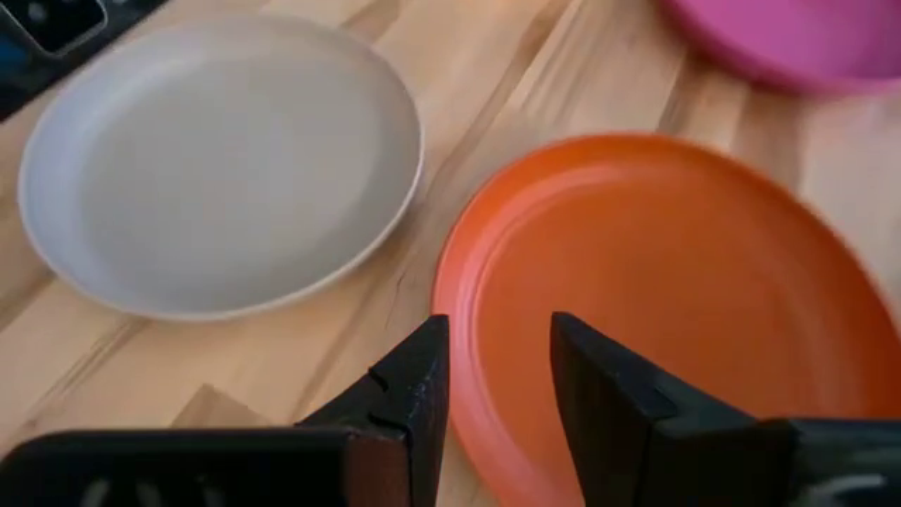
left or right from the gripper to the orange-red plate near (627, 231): right
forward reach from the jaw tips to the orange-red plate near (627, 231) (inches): 5.1
